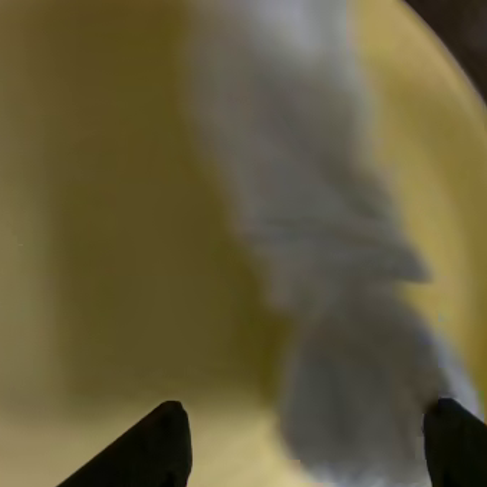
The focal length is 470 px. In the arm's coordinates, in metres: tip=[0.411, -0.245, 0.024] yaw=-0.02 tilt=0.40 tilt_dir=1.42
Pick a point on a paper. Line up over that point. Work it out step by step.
Paper: at (328, 288)
Spot straight below the gripper: (295, 391)
Error right in the picture ≈ 0.008 m
Error up in the picture ≈ 0.026 m
Picture right, in the arm's axes = (cos(yaw), sin(yaw)) = (cos(-0.02), sin(-0.02)) = (1.000, -0.020)
Picture up, in the arm's axes = (-sin(yaw), cos(yaw)) = (0.020, 1.000)
Move = error right × picture right + error up × picture up = 0.008 × (1.000, -0.020) + 0.026 × (0.020, 1.000) = (0.009, 0.026) m
Target = tip + move = (0.411, -0.245) + (0.009, 0.026) = (0.420, -0.219) m
Distance to move = √(0.009² + 0.026²) = 0.028 m
Lined up to begin with (within 0.02 m)? 0.028 ≥ 0.02, so no
